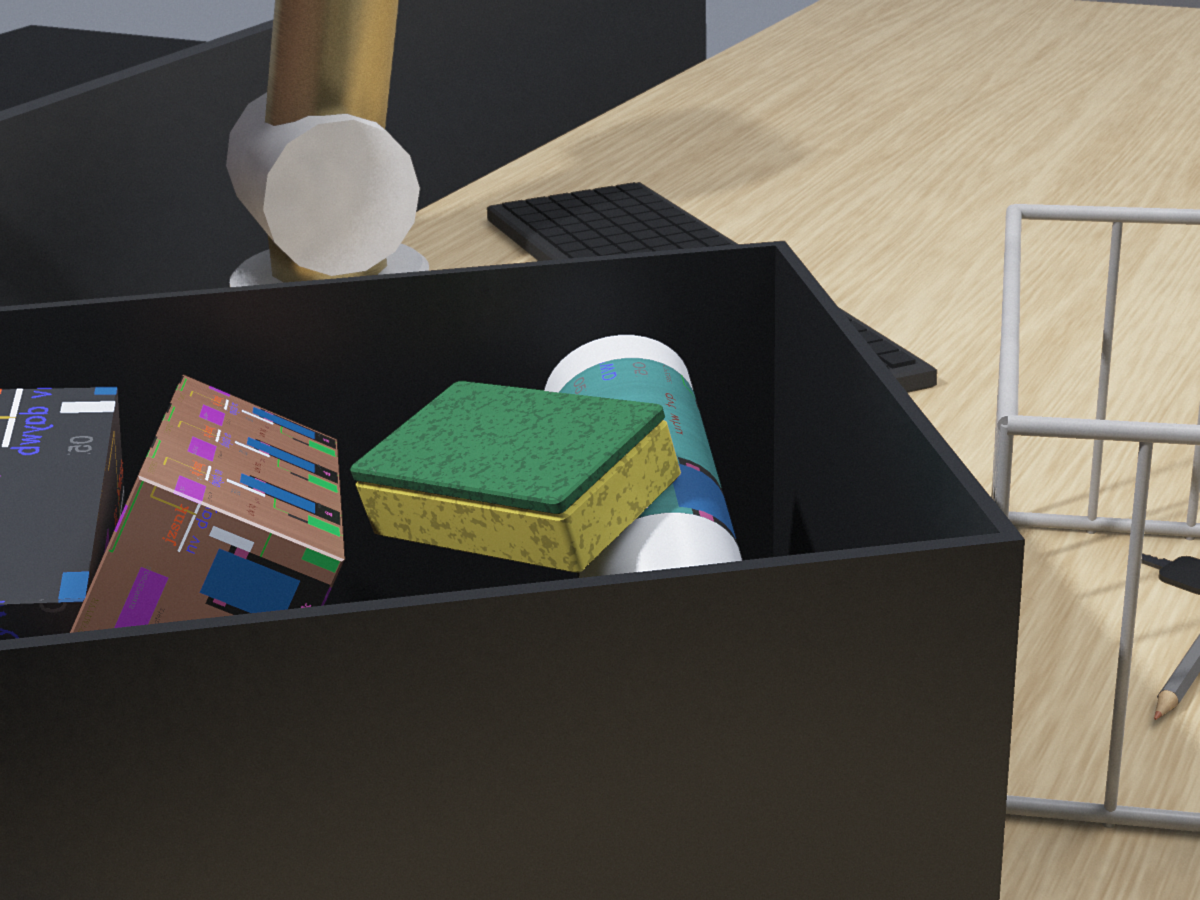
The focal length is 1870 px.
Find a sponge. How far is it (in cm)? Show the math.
Position in the image: (518, 473)
Edges: (361, 458), (661, 493)
Span in pixels = √((661 − 361)² + (493 − 458)²) = 302 px
True span ≈ 11.9 cm
Distance = focal length × true span ÷ span in pixels = 1870 × 11.9 ÷ 302 = 73.7 cm
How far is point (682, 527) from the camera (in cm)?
69.9
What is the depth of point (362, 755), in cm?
57.7
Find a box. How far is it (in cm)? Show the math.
Position in the image: (222, 519)
Edges: (127, 503), (329, 590)
Span in pixels = √((329 − 127)² + (590 − 503)²) = 220 px
True span ≈ 6.9 cm
Distance = focal length × true span ÷ span in pixels = 1870 × 6.9 ÷ 220 = 58.6 cm
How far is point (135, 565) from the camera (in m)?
0.594
